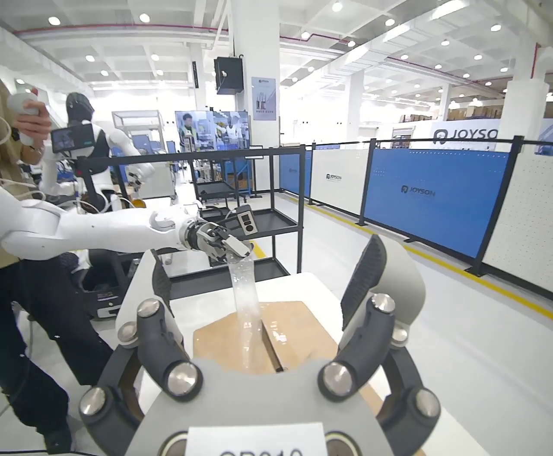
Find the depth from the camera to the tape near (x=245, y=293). 0.38 m
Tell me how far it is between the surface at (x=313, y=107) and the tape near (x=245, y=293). 6.23 m
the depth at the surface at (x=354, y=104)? 4.96 m
